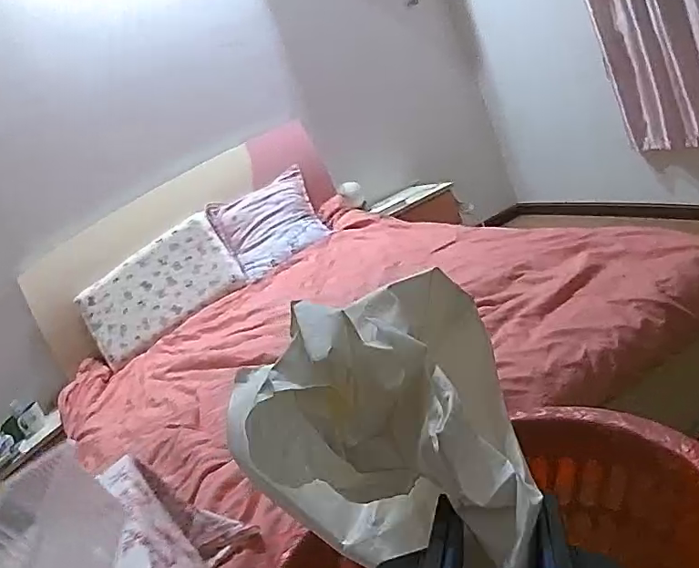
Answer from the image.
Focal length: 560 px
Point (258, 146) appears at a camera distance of 2503 millimeters.
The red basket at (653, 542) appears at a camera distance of 257 millimeters.
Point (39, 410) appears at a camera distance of 2086 millimeters.
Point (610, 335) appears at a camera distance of 815 millimeters.
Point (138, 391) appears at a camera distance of 1698 millimeters.
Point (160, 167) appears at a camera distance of 2394 millimeters.
